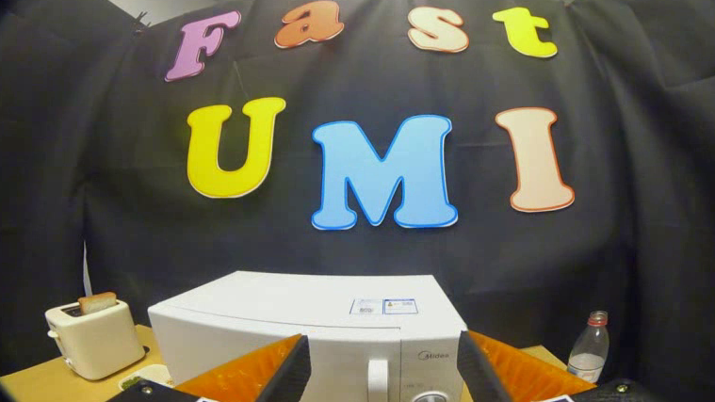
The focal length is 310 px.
**If I drew a straight line from the vertical white door handle at (378, 397) to the white box-shaped microwave at (336, 383), how long would it be? Answer in m. Number only.**
0.046

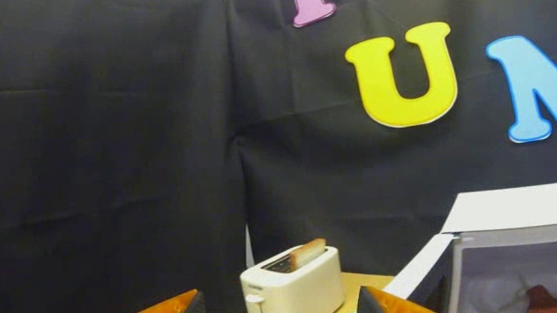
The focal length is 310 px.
**If I drew a straight line from point (441, 155) to the small cream-white plastic toaster at (292, 289), how long would it be? Answer in m. Number only.**
0.524

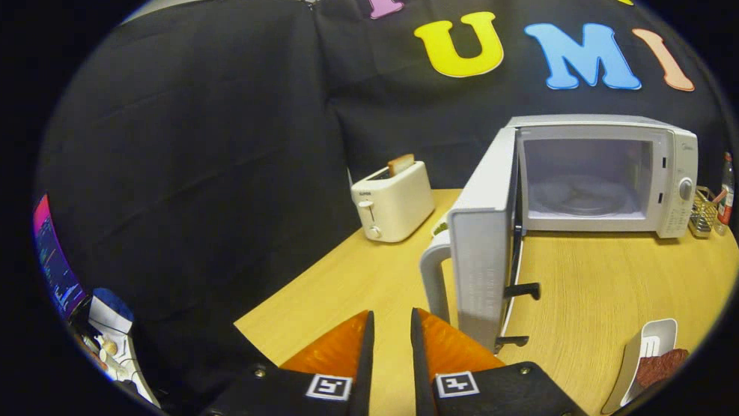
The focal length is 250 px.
**If I drew a straight line from point (296, 237) to the cream toaster at (393, 199), how long would it be? Answer in m. Number only.**
0.513

